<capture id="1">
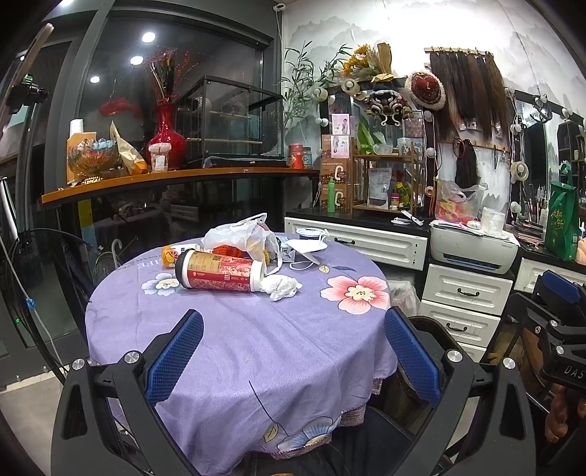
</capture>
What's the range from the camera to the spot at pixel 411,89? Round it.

Around 85 centimetres

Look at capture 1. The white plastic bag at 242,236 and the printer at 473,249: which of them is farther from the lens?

The printer

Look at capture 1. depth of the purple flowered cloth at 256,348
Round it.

Around 29 centimetres

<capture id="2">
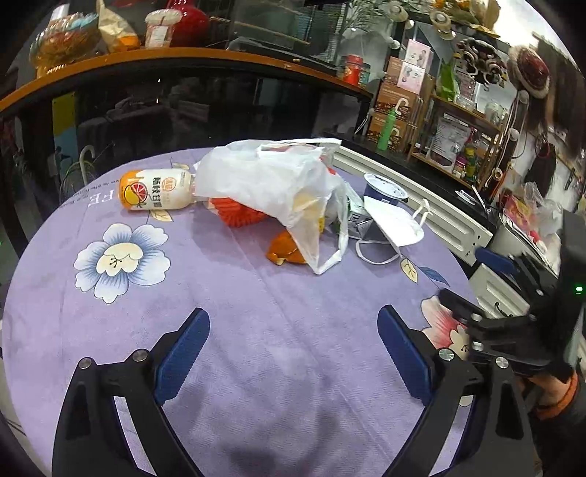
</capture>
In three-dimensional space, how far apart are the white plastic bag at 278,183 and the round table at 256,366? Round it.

Around 16 centimetres

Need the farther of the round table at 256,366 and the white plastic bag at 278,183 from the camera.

The white plastic bag

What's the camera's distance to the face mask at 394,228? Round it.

Around 27 centimetres

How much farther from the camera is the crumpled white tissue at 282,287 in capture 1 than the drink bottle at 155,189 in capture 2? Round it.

16 centimetres

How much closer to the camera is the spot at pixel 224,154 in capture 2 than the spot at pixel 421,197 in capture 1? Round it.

85 centimetres

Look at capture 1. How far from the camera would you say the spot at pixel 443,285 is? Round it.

Around 82 centimetres

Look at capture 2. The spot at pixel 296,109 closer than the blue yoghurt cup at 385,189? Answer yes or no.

No

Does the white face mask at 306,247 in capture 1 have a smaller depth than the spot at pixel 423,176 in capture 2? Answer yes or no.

Yes

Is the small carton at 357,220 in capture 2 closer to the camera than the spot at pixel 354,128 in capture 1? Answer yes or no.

Yes

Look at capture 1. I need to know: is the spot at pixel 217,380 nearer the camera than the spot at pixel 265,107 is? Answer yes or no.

Yes

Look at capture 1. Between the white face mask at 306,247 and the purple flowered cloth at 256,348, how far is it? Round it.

Around 31 centimetres

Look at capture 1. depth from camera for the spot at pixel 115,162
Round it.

Around 63 centimetres

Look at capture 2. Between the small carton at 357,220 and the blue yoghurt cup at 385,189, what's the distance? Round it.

Around 13 centimetres

